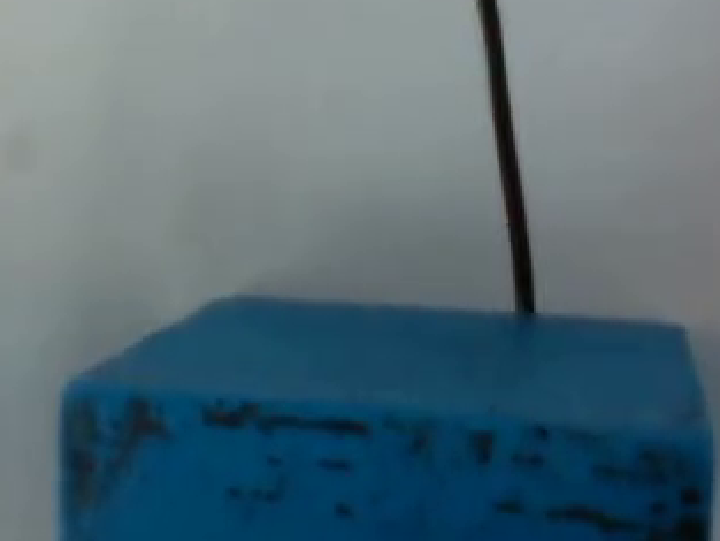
Input: Is point [35, 81] nearer the camera than the blue cube at [387, 535] is? Yes or no?
Output: No.
Input: Give me the range from the camera to point [610, 387]. (in millimetres) Just the number.
Output: 116
Input: Would point [541, 498] be more than 40 millimetres from the camera in this shot? Yes or no?
Output: Yes.
